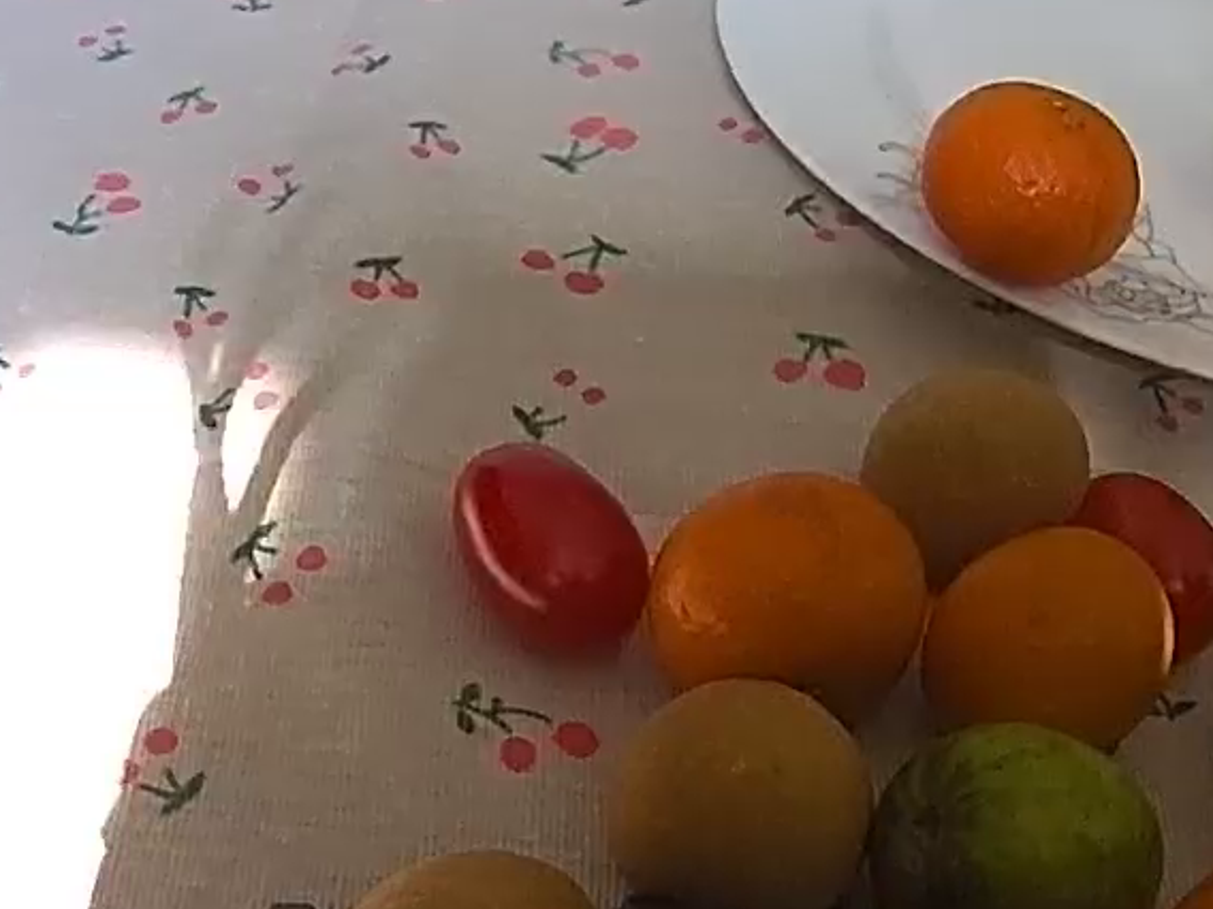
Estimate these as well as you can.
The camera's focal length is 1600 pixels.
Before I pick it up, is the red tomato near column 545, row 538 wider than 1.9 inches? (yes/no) no
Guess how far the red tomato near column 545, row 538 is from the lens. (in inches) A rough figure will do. 8
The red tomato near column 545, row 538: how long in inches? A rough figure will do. 1
